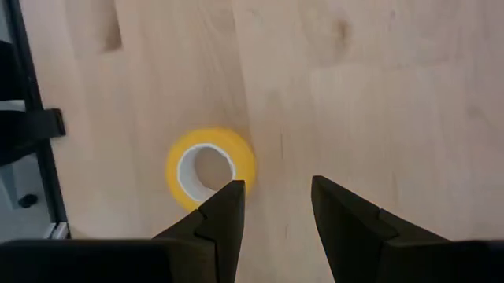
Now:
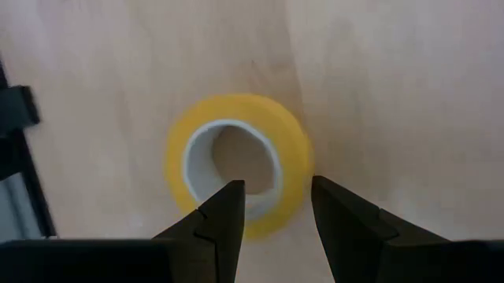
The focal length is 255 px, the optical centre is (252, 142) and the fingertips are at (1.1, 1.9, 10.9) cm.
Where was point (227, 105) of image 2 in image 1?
[206, 136]
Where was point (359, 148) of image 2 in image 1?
[284, 163]
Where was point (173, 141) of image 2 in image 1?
[172, 156]
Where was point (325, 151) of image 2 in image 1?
[264, 164]
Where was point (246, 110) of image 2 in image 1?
[218, 138]
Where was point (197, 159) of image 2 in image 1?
[186, 168]
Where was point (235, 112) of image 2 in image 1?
[211, 139]
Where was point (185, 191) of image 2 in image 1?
[179, 189]
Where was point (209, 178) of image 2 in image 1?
[192, 180]
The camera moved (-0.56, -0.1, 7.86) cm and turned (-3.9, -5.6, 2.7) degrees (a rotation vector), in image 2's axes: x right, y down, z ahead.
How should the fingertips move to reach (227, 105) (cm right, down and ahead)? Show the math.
Same point in image 1: (206, 136)
Lens distortion: small
With the camera's turn undone = (206, 136) rotated by (3.9, 5.6, -2.7) degrees = (231, 120)
Disparity in y = 120 - 105 = 15 px
Pixels from centre = 120 - 142 = -22 px
Depth = (focal length × move down - pixels from centre × move ahead) / disparity = (255 × (-0.1) - (-22) × 7.86) / 15 = (-25.5 - (-172.92)) / 15 = 147.42 / 15 = 9.8 cm
Right of the camera = (x - centre x) × depth / focal length = (227 - 252) × 9.8 / 255 = -1.0 cm
Down from the camera = (y - centre y) × depth / focal length = (105 - 142) × 9.8 / 255 = -1.4 cm
From the fingertips = (right, down, depth) - fingertips = (-1.0, -1.4, 9.8) - (1.1, 1.9, 10.9) = (-2.1, -3.3, -1.1) cm
Between the fingers? no
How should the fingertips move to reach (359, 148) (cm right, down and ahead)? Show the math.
Same point in image 1: (284, 163)
Lens distortion: small
With the camera's turn undone = (284, 163) rotated by (3.9, 5.6, -2.7) degrees = (310, 144)
Disparity in x = 310 - 359 = -49 px
Pixels from centre = 310 - 252 = 58 px
Depth = (focal length × move right - pixels from centre × move ahead) / disparity = (255 × (-0.56) - 58 × 7.86) / (-49) = (-142.8 - 455.88) / (-49) = -598.68 / (-49) = 12.2 cm
Right of the camera = (x - centre x) × depth / focal length = (359 - 252) × 12.2 / 255 = 5.1 cm
Down from the camera = (y - centre y) × depth / focal length = (148 - 142) × 12.2 / 255 = 0.3 cm
From the fingertips = (right, down, depth) - fingertips = (5.1, 0.3, 12.2) - (1.1, 1.9, 10.9) = (4.0, -1.6, 1.3) cm
Between the fingers? no
